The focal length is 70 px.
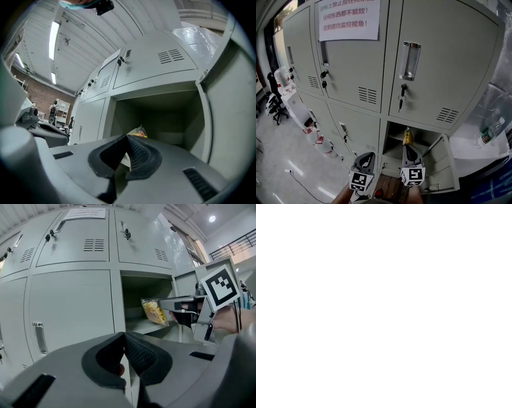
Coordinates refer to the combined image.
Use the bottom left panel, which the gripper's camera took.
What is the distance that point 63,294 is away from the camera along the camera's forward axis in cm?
15.1

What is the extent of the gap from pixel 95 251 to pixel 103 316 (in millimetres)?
200

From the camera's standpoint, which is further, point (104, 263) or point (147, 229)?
point (147, 229)

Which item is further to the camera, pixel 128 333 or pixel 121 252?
pixel 121 252

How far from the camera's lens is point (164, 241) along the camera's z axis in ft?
0.98

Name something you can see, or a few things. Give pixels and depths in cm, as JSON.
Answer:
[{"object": "inner shelf", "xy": [144, 326], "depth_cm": 31.8}]

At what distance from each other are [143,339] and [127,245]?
0.971 feet

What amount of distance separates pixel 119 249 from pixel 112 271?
0.313 ft

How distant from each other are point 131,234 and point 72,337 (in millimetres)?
424

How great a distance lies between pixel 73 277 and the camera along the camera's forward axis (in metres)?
0.16

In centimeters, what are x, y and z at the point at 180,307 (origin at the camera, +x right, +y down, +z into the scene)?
(12.7, 0.7, 16.2)

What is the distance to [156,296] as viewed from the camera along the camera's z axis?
1.580 feet

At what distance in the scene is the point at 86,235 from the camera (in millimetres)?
168

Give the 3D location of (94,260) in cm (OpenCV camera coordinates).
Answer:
(-9.7, -13.3, 18.0)

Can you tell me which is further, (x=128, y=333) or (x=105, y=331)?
(x=105, y=331)

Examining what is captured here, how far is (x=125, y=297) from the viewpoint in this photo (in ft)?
2.02

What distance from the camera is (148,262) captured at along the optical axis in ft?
0.80

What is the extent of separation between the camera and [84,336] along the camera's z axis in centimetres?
16.6
